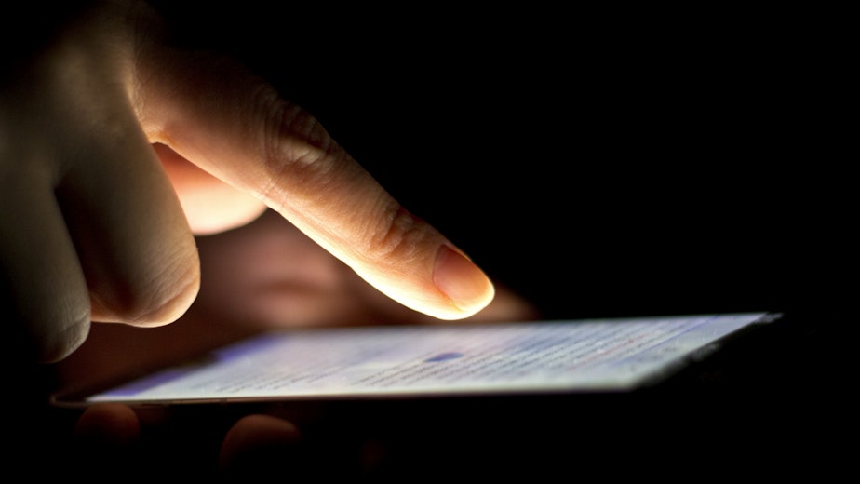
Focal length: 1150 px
**How long do you think the tablet is (cm)? Number only.**
13.5

**Where along the depth axis is the tablet, counting from the camera (cm)? Number only.**
21.5

